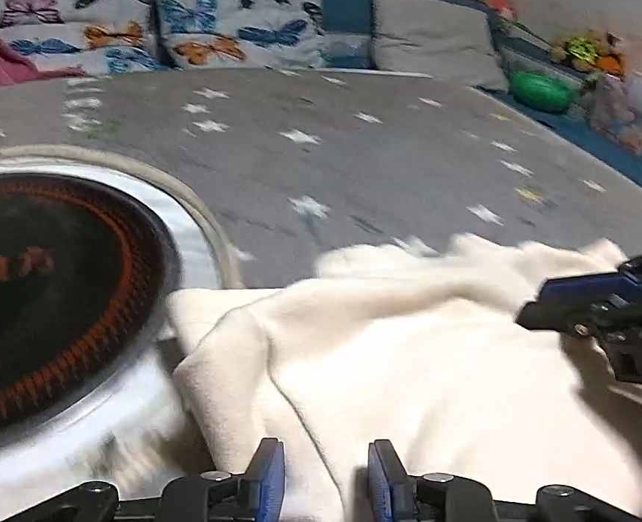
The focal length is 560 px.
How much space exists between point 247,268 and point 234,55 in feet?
5.358

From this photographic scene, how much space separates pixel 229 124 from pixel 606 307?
0.320m

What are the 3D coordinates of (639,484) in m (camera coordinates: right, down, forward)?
(0.119, 0.080, 0.167)

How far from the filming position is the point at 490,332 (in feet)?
0.758

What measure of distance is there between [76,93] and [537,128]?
0.502 meters

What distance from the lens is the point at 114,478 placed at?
0.160 m

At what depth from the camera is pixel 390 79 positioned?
0.663 m

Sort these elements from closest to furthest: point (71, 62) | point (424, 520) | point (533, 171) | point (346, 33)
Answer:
point (424, 520) < point (533, 171) < point (71, 62) < point (346, 33)

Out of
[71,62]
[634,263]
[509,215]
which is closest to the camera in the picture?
[634,263]

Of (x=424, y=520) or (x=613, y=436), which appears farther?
(x=613, y=436)

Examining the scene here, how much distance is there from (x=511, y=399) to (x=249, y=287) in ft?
0.421

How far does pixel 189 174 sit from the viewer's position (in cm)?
34.7

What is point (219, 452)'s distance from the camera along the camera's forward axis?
0.504 ft

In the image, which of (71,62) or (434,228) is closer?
(434,228)

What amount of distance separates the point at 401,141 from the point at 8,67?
4.029 feet

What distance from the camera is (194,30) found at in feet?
5.465

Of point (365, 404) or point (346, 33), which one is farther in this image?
point (346, 33)

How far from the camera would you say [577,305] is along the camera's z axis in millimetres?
230

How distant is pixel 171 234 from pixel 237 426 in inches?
6.24

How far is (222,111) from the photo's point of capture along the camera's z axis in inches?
18.05

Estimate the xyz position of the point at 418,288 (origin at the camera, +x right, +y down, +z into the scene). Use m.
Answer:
(0.041, 0.011, 0.230)

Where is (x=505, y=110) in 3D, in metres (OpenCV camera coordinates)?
(0.227, -0.192, 0.646)

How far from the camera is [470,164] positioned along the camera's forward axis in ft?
1.475
